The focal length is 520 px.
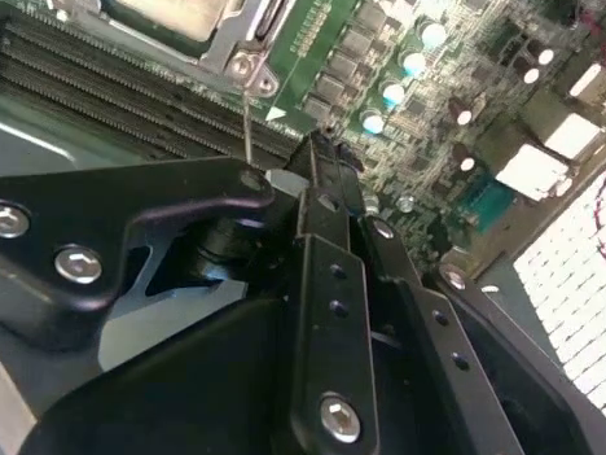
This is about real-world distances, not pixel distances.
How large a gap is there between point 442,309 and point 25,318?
0.231ft

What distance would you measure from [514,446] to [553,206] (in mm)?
149

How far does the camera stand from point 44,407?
61 millimetres

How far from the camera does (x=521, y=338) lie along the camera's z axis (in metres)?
0.109

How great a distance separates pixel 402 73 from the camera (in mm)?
199

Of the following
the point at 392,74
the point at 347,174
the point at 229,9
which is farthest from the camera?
the point at 392,74

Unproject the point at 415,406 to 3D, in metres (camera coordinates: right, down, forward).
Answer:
(0.017, 0.027, 0.081)

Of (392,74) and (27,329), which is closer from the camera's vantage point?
(27,329)

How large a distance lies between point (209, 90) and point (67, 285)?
0.153 m

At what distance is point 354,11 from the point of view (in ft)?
0.609

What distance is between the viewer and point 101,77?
0.200m

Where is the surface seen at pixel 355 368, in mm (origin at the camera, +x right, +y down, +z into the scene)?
(7, 19, 73)

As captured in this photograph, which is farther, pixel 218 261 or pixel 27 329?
pixel 218 261

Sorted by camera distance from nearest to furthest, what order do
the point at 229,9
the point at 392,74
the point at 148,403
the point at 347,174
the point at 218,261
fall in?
the point at 148,403
the point at 218,261
the point at 347,174
the point at 229,9
the point at 392,74

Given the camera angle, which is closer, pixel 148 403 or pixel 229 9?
pixel 148 403

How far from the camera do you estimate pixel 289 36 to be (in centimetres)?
19.2

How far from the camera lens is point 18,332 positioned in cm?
6.7

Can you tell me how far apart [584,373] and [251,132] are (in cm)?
14.7

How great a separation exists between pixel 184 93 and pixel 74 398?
0.166m

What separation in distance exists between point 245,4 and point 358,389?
151mm

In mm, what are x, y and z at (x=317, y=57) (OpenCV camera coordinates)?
(6, -66, 196)

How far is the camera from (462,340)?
9.2 cm

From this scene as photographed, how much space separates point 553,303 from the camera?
7.27 inches
